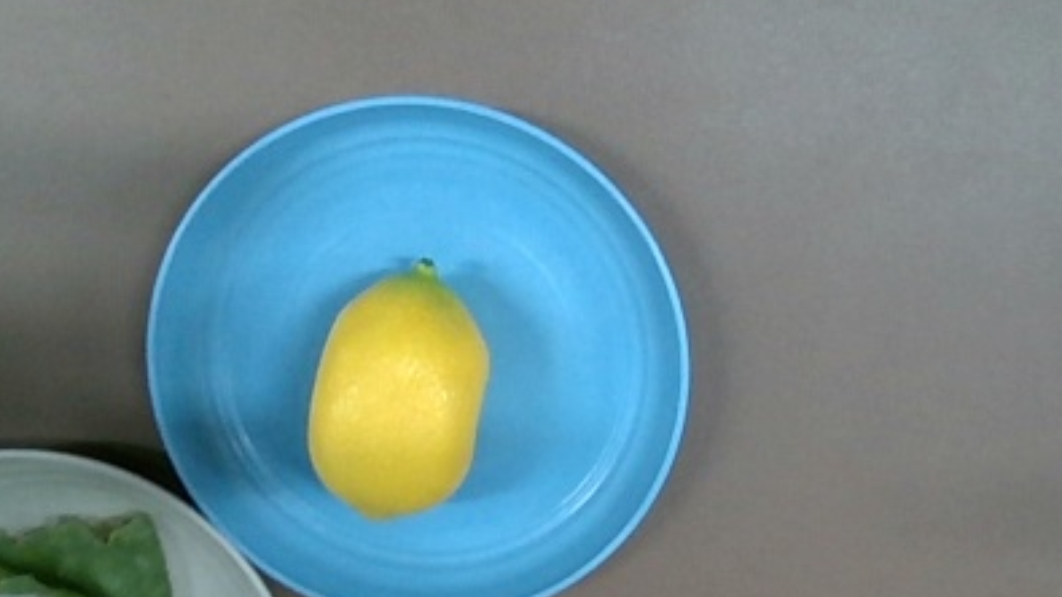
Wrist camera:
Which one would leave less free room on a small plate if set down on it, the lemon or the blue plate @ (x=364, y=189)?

The blue plate.

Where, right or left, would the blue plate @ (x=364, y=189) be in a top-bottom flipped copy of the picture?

Left.

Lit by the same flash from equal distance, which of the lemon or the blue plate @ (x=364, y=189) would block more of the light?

The blue plate.

